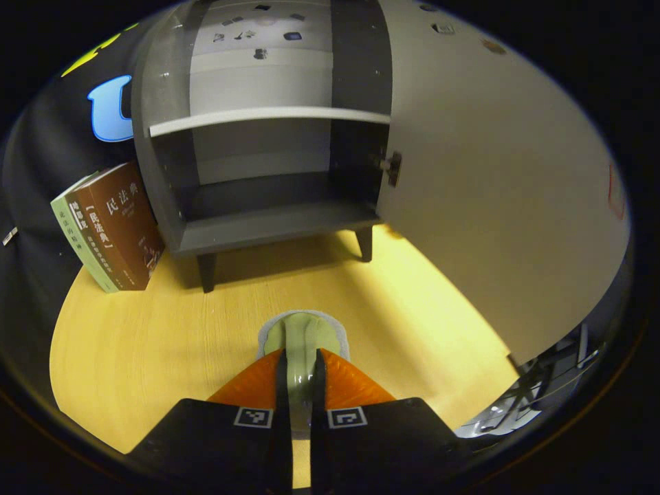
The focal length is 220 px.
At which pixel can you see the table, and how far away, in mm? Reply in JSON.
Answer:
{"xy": [150, 344], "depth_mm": 240}

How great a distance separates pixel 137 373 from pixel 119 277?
9.12 inches

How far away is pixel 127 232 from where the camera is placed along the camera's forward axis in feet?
0.964

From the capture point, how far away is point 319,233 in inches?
13.60

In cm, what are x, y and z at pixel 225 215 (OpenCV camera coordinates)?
(-18.0, -6.5, 34.7)

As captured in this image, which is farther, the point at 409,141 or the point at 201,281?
the point at 201,281

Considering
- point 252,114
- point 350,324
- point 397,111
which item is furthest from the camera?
point 350,324

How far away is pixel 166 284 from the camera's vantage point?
0.355m

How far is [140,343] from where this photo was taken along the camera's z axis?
0.234 meters

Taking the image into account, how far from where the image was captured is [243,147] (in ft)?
1.525

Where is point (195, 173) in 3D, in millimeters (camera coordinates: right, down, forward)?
(-314, -206, 428)

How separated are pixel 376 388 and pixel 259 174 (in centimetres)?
56.7

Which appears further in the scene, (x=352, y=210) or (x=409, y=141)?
(x=352, y=210)

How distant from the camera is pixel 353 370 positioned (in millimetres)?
107

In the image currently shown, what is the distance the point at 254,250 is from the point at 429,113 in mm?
439

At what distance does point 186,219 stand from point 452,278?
1.390 feet

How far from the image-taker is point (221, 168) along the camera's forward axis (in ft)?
1.554

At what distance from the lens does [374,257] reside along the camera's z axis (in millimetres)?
474
